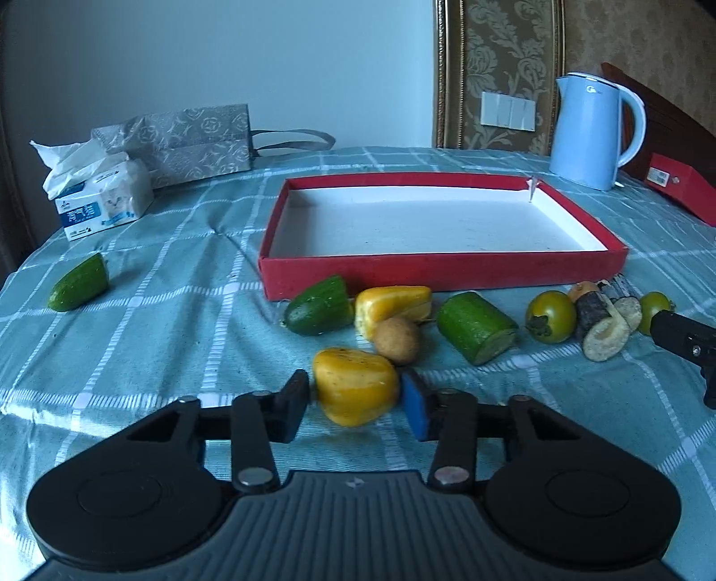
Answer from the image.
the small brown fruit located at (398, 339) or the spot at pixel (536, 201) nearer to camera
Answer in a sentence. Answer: The small brown fruit located at (398, 339) is closest.
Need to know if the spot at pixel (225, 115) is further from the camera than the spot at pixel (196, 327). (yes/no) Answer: Yes.
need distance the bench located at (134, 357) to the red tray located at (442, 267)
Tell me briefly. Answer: Somewhere around 21.4 centimeters.
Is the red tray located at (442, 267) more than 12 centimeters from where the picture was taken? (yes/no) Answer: Yes.
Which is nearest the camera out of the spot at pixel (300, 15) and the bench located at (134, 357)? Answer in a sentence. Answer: The bench located at (134, 357) is in front.
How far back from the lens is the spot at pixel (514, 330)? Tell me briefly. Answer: Maybe 16.4 centimeters.
